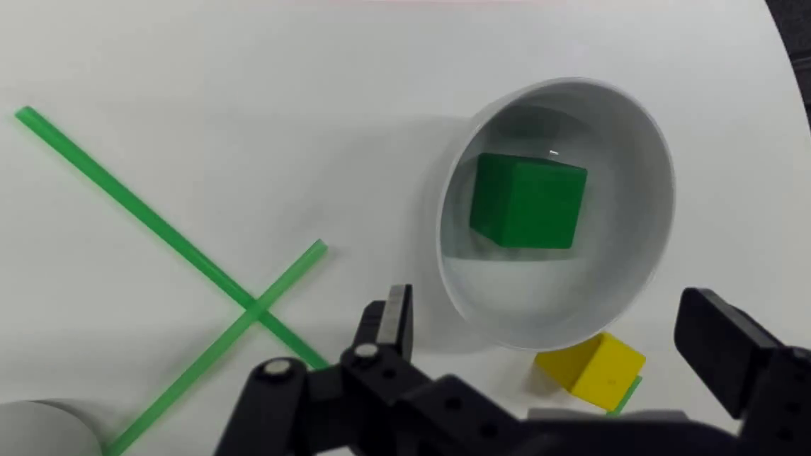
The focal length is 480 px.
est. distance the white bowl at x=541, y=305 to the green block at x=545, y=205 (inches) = 3.6
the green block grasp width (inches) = 2.7
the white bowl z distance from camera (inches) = 13.7
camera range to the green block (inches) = 11.3
